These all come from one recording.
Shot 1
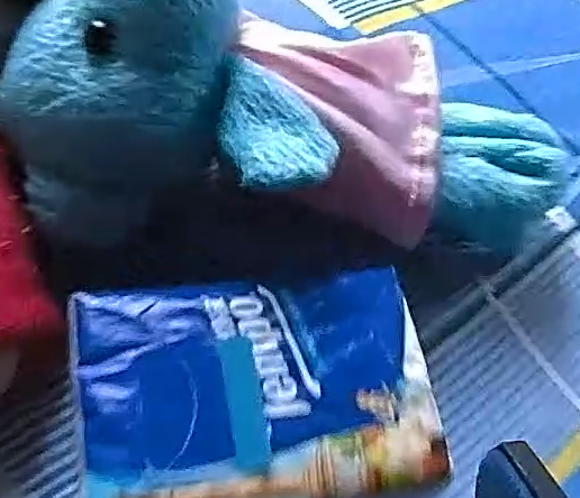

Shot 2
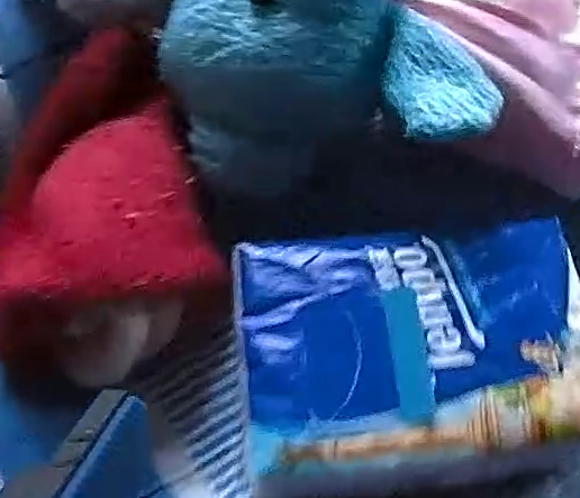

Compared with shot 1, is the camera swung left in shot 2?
yes
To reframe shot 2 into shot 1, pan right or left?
right
